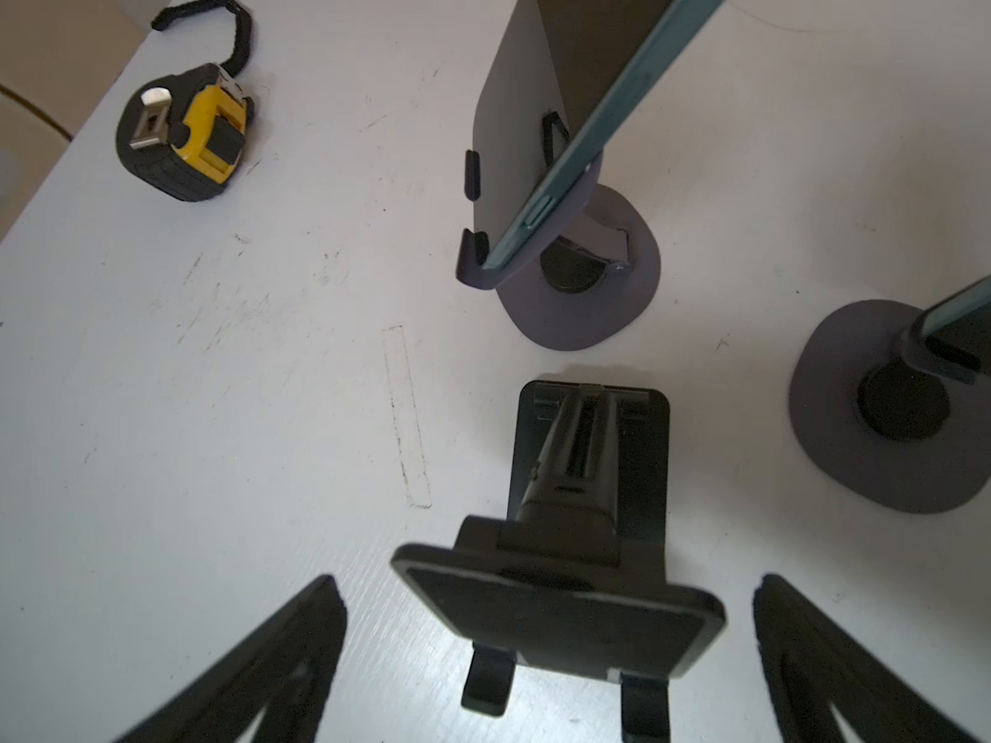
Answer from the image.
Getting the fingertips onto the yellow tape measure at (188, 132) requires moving 19.8cm left, 8.9cm up and 20.1cm forward.
